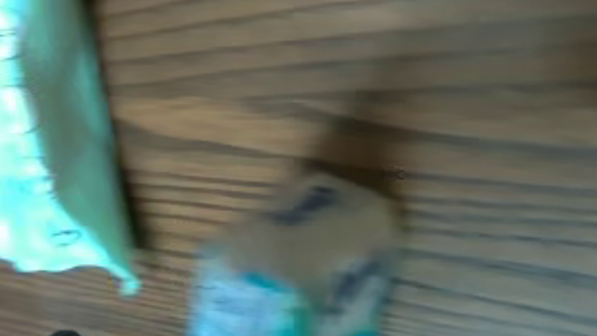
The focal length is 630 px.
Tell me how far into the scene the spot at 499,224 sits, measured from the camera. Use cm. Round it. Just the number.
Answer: 15
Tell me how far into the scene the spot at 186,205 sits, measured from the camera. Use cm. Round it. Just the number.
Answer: 19
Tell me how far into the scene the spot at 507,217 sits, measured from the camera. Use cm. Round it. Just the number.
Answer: 15
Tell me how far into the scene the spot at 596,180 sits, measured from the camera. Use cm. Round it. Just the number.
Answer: 14
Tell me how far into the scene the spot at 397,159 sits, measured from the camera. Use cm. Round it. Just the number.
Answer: 16
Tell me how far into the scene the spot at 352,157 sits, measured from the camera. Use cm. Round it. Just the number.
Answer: 16
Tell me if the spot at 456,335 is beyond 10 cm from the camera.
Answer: Yes.
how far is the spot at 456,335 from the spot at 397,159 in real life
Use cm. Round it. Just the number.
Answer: 5
